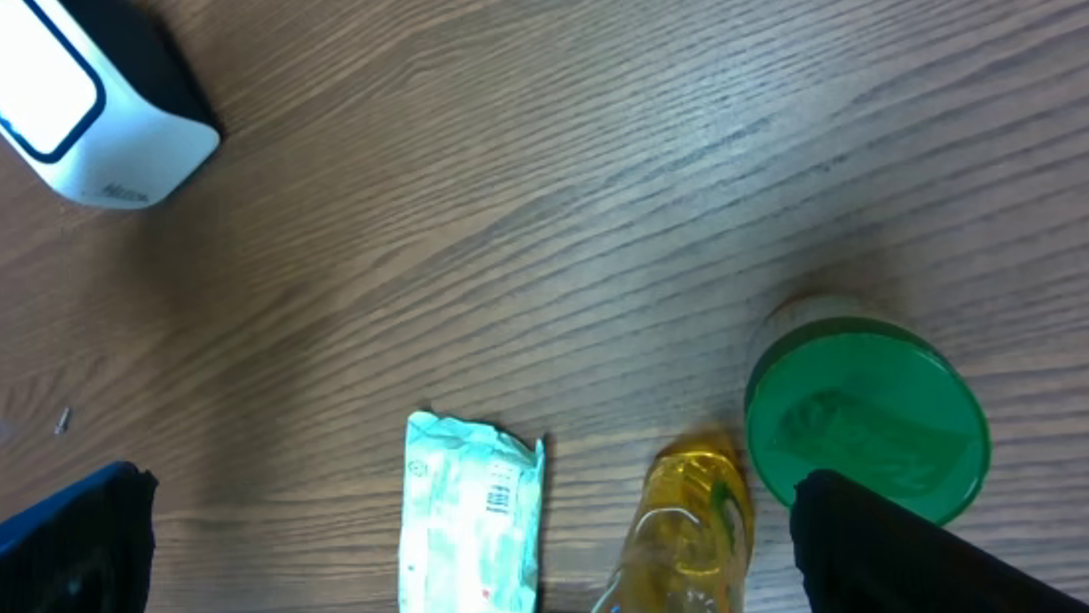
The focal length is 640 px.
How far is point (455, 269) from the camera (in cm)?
33.2
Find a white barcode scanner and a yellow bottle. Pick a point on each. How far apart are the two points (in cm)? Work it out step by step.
White barcode scanner: pixel (58, 60), depth ≈ 32.8 cm
Yellow bottle: pixel (676, 584), depth ≈ 20.8 cm
Difference across the image ≈ 35.4 cm
Depth difference = 32.8 - 20.8 = 12.0 cm
Total distance = √(difference across the image² + depth difference²) = √(35.4² + 12.0²) = 37.4 cm
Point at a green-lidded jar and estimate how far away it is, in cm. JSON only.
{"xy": [859, 403], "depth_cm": 19.1}
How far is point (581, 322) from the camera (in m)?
0.308
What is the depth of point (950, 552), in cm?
6.7
